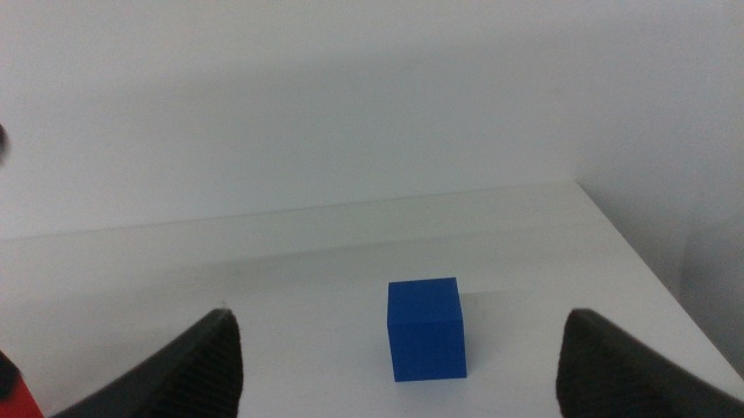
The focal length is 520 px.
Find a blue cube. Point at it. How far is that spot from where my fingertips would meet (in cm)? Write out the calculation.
Where the fingertips would meet: at (401, 347), depth ≈ 11.9 cm
Blue cube: at (427, 330), depth ≈ 34.1 cm
Ahead = object depth - fingertip depth = 34.1 - 11.9 = 22.2 cm
Right of the fingertips ≈ 2.9 cm
Down from the fingertips ≈ 4.8 cm
Total distance = sqrt(ahead^2 + right^2 + down^2) = sqrt(22.2^2 + 2.9^2 + 4.8^2) = 22.9 cm
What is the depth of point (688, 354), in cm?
36.6
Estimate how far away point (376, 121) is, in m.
0.63
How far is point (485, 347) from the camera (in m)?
0.39
